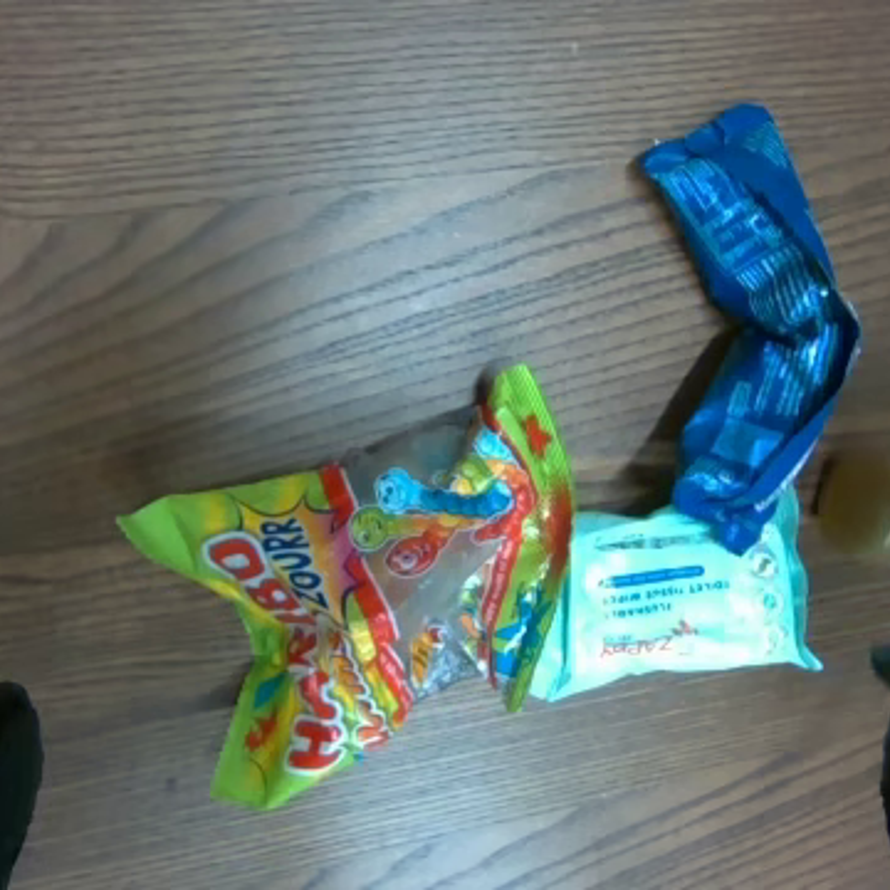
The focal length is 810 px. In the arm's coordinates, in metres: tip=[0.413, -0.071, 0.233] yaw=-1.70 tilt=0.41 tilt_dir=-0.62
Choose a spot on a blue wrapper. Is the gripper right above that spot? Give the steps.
Blue wrapper: pixel (725, 176)
Where the gripper would land: (337, 483)
Offset right in the picture ≈ 0.152 m
Offset up in the picture ≈ 0.119 m
Picture right, in the arm's axes = (cos(yaw), sin(yaw)) = (cos(-1.70), sin(-1.70)) = (-0.129, -0.992)
Picture up, in the arm's axes = (-sin(yaw), cos(yaw)) = (0.992, -0.129)
Move = offset right × picture right + offset up × picture up = 0.152 × (-0.129, -0.992) + 0.119 × (0.992, -0.129) = (0.098, -0.166) m
New position = tip + move = (0.413, -0.071) + (0.098, -0.166) = (0.511, -0.237) m
Length of the move = √(0.098² + (-0.166)²) = 0.193 m
Lined up (within 0.02 m)? 0.193 ≥ 0.02, so no
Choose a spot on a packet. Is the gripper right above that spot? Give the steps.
Packet: pixel (671, 606)
Where the gripper would land: (337, 483)
Offset right in the picture ≈ 0.137 m
Offset up in the picture ≈ -0.055 m
Picture right, in the arm's axes = (cos(yaw), sin(yaw)) = (cos(-1.70), sin(-1.70)) = (-0.129, -0.992)
Picture up, in the arm's axes = (-sin(yaw), cos(yaw)) = (0.992, -0.129)
Move = offset right × picture right + offset up × picture up = 0.137 × (-0.129, -0.992) + (-0.055) × (0.992, -0.129) = (-0.072, -0.129) m
New position = tip + move = (0.413, -0.071) + (-0.072, -0.129) = (0.341, -0.200) m
Length of the move = √((-0.072)² + (-0.129)²) = 0.148 m
Lined up (within 0.02 m)? 0.148 ≥ 0.02, so no
